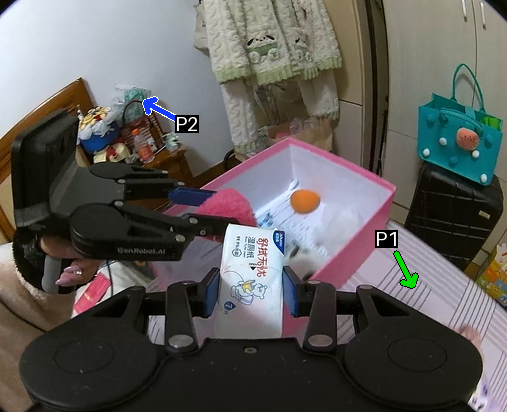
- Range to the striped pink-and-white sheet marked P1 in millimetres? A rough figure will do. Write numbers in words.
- two hundred sixty-two millimetres
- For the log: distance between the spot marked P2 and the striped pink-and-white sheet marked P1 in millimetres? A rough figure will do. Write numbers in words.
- one thousand two hundred sixty-eight millimetres
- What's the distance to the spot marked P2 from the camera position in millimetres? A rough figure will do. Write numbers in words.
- one thousand eleven millimetres
